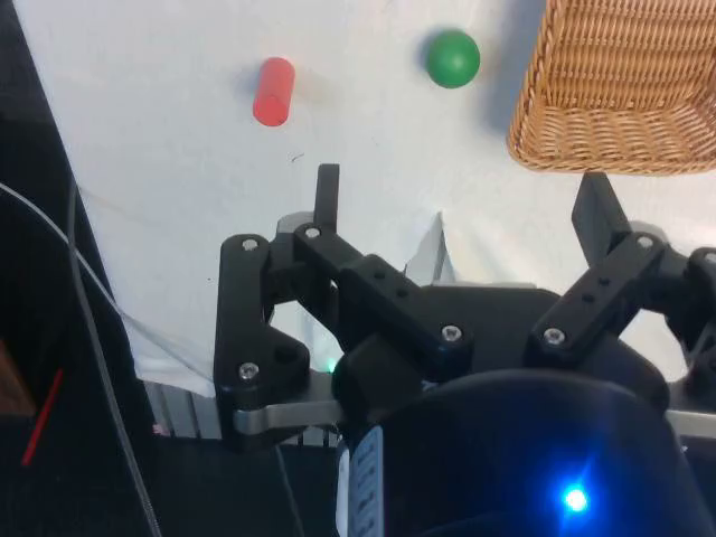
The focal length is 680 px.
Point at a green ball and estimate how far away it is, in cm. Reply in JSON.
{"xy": [452, 58], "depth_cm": 53.0}
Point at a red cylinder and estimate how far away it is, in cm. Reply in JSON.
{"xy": [273, 92], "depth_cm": 54.2}
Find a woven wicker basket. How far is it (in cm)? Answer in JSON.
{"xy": [616, 84], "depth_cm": 56.7}
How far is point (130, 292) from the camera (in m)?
0.826
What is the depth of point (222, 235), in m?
0.743
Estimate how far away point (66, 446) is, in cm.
109.3
